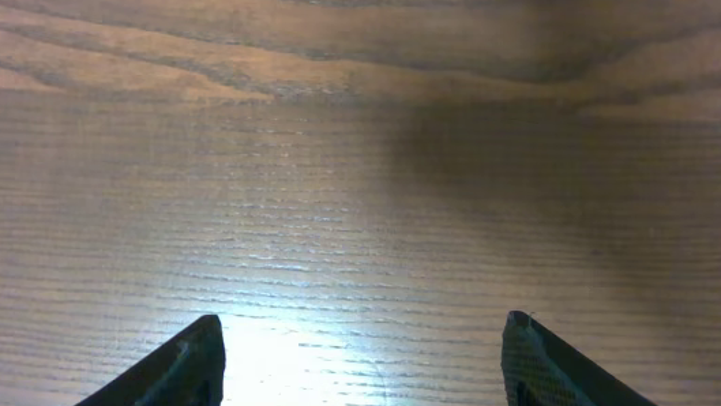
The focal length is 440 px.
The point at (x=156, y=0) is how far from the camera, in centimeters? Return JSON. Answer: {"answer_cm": 20.7}
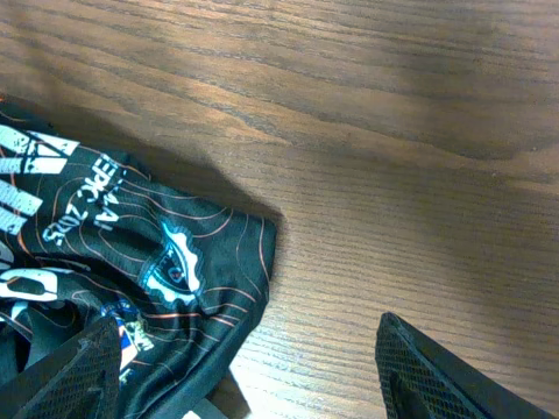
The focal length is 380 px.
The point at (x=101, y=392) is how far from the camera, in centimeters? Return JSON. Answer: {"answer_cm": 8.1}
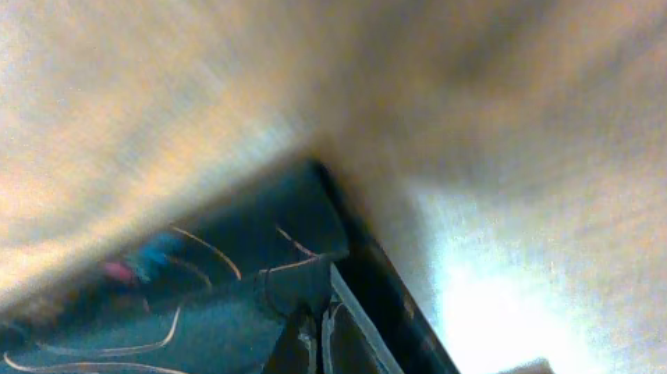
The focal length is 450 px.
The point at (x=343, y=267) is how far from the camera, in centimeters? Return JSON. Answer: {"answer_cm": 13.5}
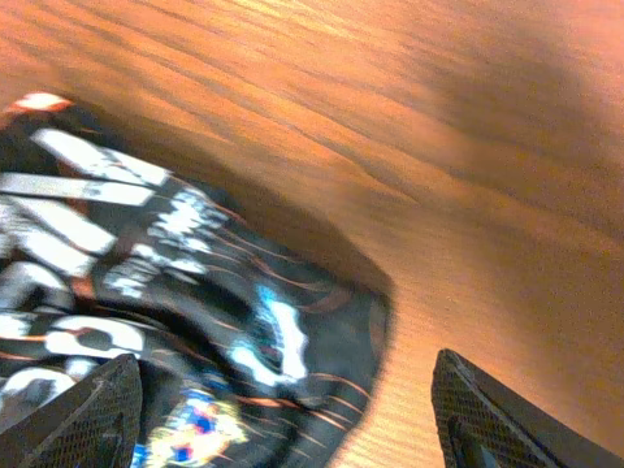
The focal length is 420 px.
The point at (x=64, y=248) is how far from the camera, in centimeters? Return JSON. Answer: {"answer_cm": 18.1}
